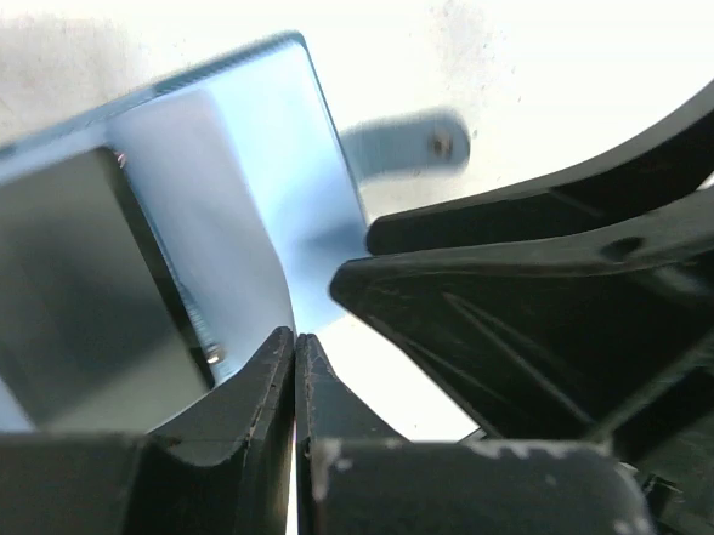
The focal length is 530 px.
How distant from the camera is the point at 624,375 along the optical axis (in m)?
0.13

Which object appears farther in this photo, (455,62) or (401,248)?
(455,62)

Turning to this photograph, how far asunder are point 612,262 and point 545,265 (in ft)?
0.05

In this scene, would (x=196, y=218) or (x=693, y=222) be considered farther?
(x=196, y=218)

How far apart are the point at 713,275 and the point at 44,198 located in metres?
0.16

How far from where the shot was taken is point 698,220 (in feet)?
0.37

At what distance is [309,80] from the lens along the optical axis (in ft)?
0.58

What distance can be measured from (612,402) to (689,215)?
0.05 meters

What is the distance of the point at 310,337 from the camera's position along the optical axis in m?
0.13

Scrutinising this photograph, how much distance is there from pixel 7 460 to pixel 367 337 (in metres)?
0.24

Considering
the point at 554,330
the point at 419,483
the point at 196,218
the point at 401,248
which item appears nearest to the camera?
the point at 419,483

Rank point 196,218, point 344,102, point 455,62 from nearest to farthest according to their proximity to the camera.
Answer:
point 196,218 < point 344,102 < point 455,62

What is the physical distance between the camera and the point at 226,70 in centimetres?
16.2

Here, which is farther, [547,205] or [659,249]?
[547,205]

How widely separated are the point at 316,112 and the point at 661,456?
142 mm

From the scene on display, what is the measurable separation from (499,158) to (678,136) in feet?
0.48

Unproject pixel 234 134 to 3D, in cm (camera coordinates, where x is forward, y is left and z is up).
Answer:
(16.4, 3.9, 4.2)

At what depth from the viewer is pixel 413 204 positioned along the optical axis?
257 millimetres

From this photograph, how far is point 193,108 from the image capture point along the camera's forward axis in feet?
0.50

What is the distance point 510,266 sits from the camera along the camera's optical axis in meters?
0.13

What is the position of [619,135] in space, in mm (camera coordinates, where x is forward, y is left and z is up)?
(382, -182, 92)

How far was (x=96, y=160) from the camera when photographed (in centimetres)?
13.9

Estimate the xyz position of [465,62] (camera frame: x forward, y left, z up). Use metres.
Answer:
(0.251, -0.050, 0.095)
